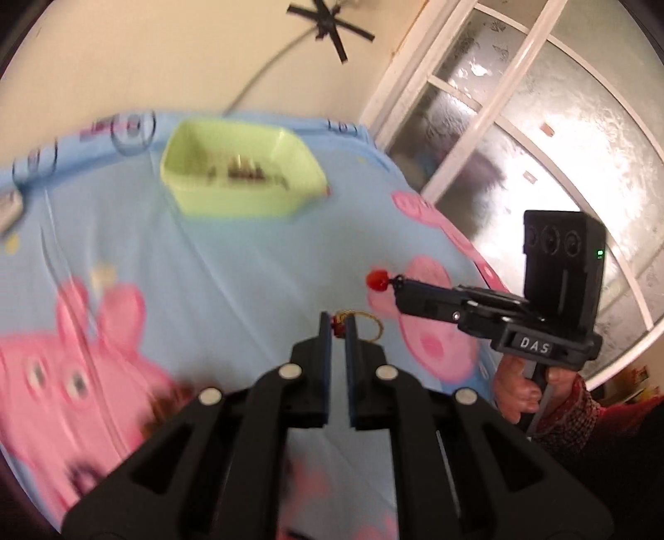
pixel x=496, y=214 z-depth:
0.505 m.
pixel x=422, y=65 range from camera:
0.479 m.
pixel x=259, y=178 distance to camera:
0.311 m.
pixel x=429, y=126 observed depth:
0.556 m.
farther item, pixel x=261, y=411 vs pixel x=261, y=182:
Pixel x=261, y=182.
